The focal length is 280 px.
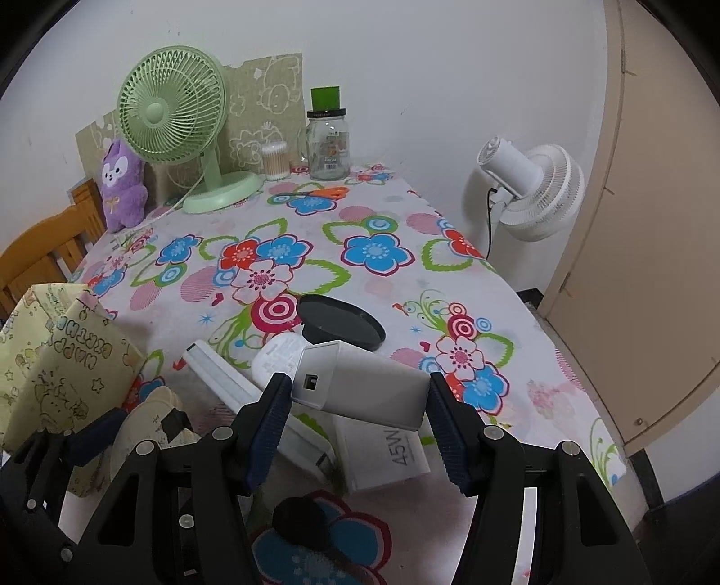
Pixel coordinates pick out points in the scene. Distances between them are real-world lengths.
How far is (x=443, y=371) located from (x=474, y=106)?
721 mm

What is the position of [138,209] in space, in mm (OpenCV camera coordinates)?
(-482, -216, 438)

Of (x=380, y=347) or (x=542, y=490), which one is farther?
(x=380, y=347)

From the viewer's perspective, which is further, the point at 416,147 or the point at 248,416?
the point at 416,147

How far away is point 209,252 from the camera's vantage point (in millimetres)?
333

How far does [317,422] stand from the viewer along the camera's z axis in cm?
17.8

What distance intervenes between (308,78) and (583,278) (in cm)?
123.9

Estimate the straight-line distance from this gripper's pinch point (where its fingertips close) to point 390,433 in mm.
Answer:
42

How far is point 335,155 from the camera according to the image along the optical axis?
459 millimetres

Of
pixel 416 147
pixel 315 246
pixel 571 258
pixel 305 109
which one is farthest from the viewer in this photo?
pixel 571 258

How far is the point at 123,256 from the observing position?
0.353 meters

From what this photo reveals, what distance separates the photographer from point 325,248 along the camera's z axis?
322 mm

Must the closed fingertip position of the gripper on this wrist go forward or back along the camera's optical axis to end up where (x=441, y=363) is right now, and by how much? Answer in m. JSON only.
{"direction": "forward", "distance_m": 0.078}

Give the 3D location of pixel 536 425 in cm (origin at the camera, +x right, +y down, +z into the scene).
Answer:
(13.4, 8.8, 16.2)

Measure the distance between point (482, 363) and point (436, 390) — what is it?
0.123 metres

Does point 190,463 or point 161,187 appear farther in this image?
point 161,187

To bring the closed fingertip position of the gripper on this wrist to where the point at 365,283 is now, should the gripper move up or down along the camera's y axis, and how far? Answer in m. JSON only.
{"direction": "up", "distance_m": 0.061}

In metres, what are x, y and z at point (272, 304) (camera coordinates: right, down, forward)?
(-0.083, -0.004, 0.259)

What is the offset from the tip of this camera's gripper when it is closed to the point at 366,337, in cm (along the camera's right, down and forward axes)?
(0.5, -1.5, 7.9)

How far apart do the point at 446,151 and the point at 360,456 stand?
2.462 feet

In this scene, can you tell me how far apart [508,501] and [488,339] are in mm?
192

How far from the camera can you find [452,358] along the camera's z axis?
0.689ft

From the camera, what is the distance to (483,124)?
1.923 feet

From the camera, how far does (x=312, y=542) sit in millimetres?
114

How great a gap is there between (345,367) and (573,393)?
8.31 inches

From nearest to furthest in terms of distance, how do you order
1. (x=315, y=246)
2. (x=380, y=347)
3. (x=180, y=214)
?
(x=380, y=347)
(x=315, y=246)
(x=180, y=214)

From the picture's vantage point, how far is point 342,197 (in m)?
0.430
